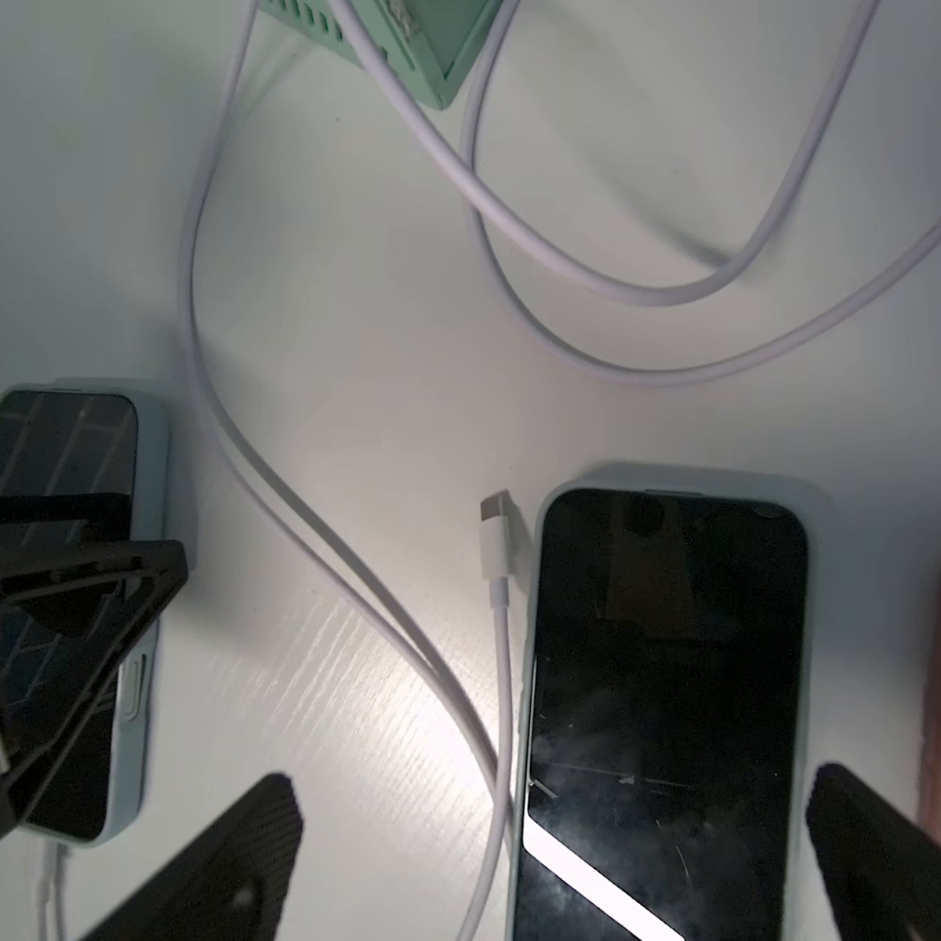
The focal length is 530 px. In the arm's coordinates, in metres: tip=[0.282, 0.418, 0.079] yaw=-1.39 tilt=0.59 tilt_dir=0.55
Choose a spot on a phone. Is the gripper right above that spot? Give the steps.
Phone: pixel (660, 775)
Going straight down, the gripper lands at: (587, 693)
Gap right in the image ≈ 0.021 m
Gap up in the image ≈ -0.019 m
Image right, in the arm's axes = (cos(yaw), sin(yaw)) = (cos(-1.39), sin(-1.39)) = (0.180, -0.984)
Image up, in the arm's axes = (-sin(yaw), cos(yaw)) = (0.984, 0.180)
Move = gap right · image right + gap up · image up = 0.021 · (0.180, -0.984) + (-0.019) · (0.984, 0.180) = (-0.015, -0.024) m
Target = tip + move = (0.282, 0.418) + (-0.015, -0.024) = (0.267, 0.394) m
Distance to move = √((-0.015)² + (-0.024)²) = 0.028 m
Lined up (within 0.02 m)? 0.028 ≥ 0.02, so no
